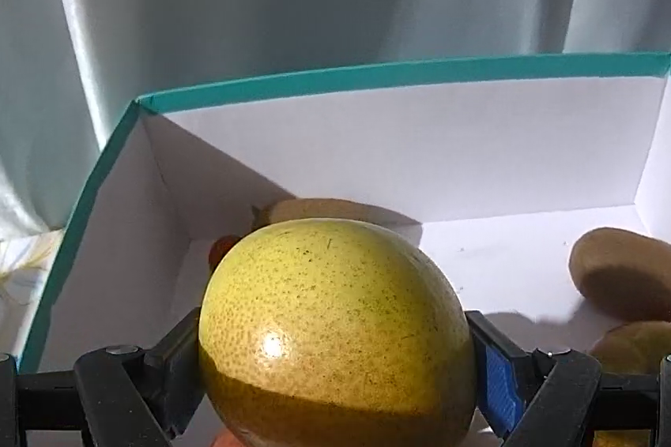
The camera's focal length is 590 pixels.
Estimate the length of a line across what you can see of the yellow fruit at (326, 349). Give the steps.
Physical span ≈ 5.5 cm
Opposite edges: (201, 349), (472, 349)
Span in pixels = 472 − 201 = 271 px
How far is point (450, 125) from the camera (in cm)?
29.9
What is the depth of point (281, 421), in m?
0.10
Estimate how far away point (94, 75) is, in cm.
30.4
